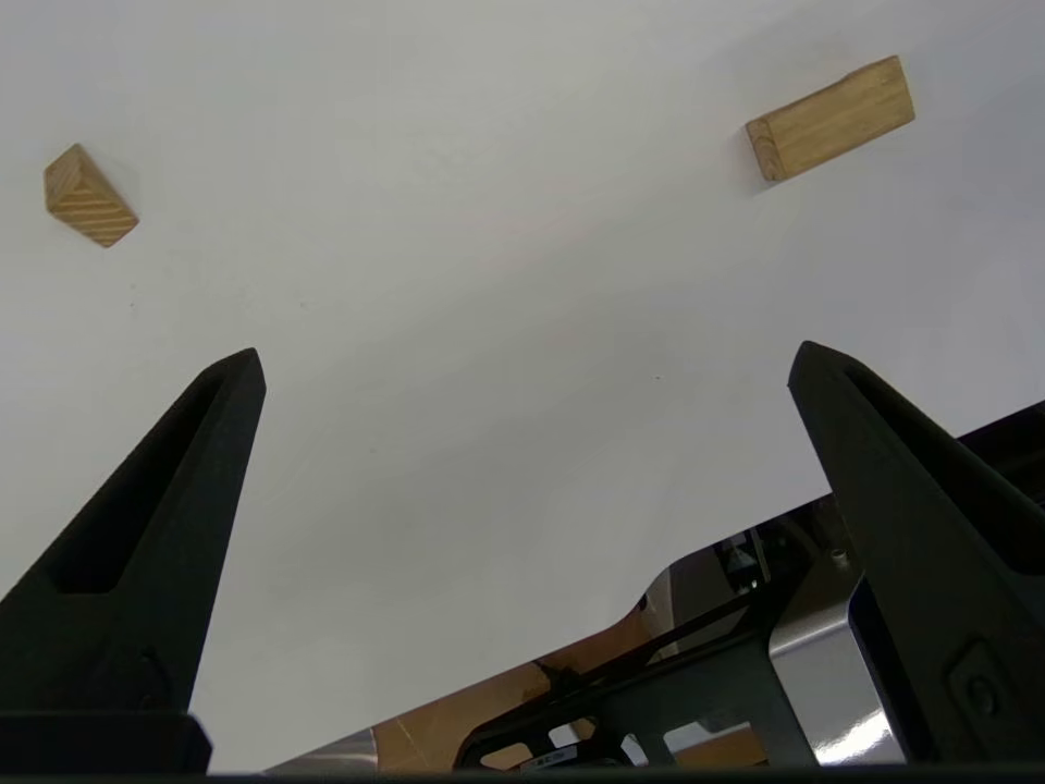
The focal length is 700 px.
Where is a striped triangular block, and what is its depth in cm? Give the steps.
Pixel: (90, 196)
Edges: (61, 221), (110, 181)
Size in pixels = sqrt((110 - 61)^2 + (221 - 181)^2) = 63 px
Physical size ≈ 3.2 cm
Distance from the camera = focal length * physical size / size in pixels = 700 * 3.2 / 63 = 35.6 cm
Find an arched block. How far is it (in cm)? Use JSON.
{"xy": [832, 118], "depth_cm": 30.7}
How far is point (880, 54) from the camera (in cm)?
32.8
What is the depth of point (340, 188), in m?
0.357
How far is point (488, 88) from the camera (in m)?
0.340
